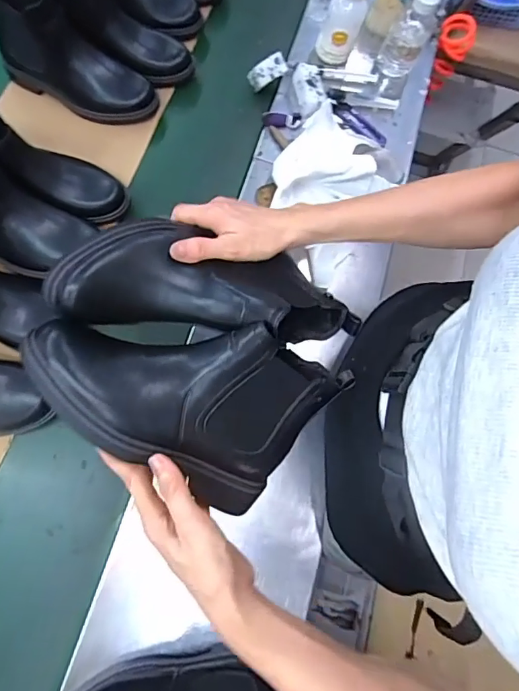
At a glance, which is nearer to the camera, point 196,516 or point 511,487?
point 511,487

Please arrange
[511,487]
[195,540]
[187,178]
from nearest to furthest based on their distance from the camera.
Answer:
[511,487] → [195,540] → [187,178]

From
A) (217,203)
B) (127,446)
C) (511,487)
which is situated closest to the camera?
(511,487)

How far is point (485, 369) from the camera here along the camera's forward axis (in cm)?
25.9

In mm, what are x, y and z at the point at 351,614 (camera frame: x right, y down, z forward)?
(233, 688, 1345)

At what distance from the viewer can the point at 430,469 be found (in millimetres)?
344

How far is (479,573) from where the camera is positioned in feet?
0.784

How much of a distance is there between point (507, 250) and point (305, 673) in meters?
0.293

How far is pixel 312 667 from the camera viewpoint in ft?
1.106

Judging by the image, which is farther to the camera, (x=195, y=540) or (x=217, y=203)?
(x=217, y=203)

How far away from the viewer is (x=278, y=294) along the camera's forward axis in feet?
1.402

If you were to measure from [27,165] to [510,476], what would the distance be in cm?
61.3

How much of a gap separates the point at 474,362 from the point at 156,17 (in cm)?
76.6

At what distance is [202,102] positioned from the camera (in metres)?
0.740

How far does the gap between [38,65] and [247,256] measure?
1.671 ft

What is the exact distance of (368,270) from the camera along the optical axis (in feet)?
2.142

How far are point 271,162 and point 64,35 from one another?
356 mm

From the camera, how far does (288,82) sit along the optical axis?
704 millimetres

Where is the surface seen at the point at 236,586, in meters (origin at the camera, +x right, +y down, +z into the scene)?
(-0.017, 0.162, 0.347)

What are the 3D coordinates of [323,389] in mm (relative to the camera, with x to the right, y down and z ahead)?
(57, 36, 437)

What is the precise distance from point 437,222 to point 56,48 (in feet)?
1.965

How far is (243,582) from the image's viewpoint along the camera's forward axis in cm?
35.5

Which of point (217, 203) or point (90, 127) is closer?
point (217, 203)
